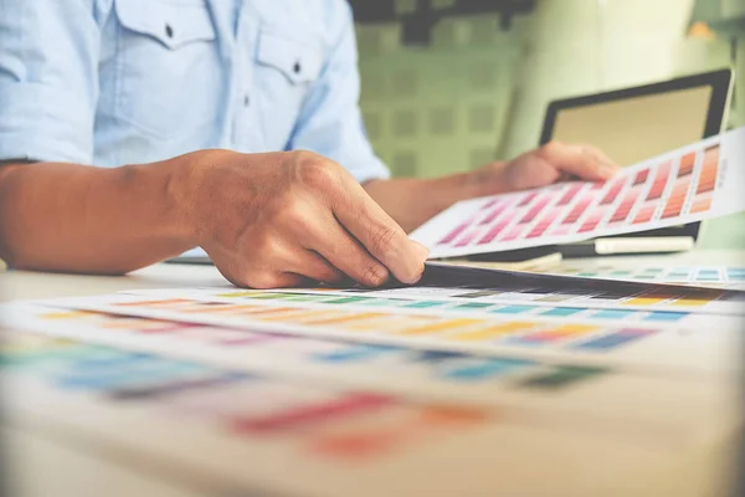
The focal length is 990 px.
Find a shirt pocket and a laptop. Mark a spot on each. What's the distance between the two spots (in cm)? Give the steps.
Shirt pocket: at (284, 80), depth ≈ 100.8 cm
Laptop: at (625, 143), depth ≈ 94.5 cm
Gap in the image plane ≈ 33.9 cm
Depth gap = 100.8 - 94.5 = 6.3 cm
Total distance = sqrt(gap in the image plane^2 + depth gap^2) = sqrt(33.9^2 + 6.3^2) = 34.5 cm
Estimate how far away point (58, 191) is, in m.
0.668
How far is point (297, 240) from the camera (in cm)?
59.4
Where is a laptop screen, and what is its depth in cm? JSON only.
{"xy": [637, 123], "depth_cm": 94.1}
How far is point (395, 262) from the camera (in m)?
0.586
